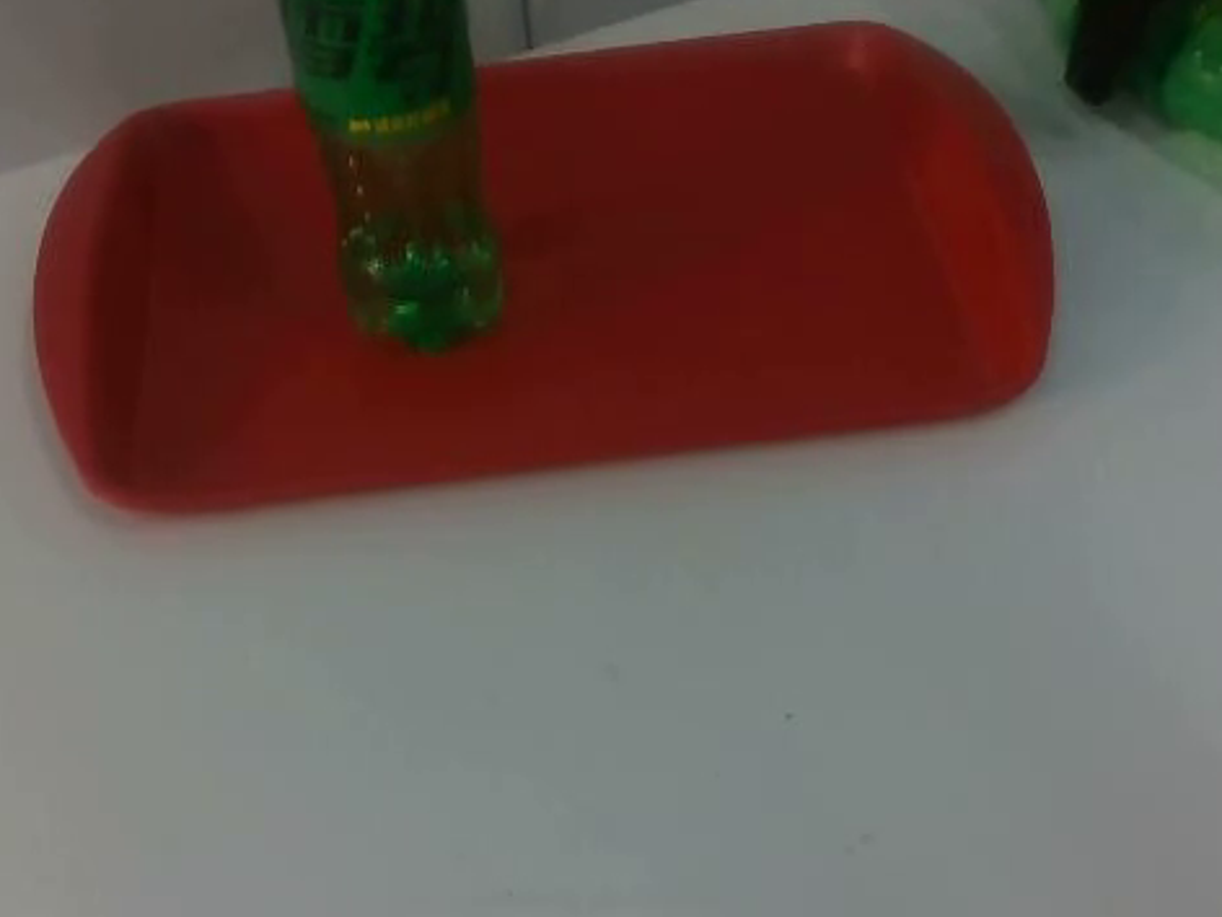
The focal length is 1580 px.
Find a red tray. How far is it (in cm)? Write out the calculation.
Position in the image: (775, 237)
Endpoints: (37, 328), (1041, 201)
Size in the image = √((1041 - 37)² + (328 - 201)²) = 1012 px
True size ≈ 38.1 cm
Distance from the camera = focal length × true size / size in the image = 1580 × 38.1 / 1012 = 59.5 cm
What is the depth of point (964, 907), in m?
0.45
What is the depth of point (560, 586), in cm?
53.6
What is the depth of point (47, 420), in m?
0.61
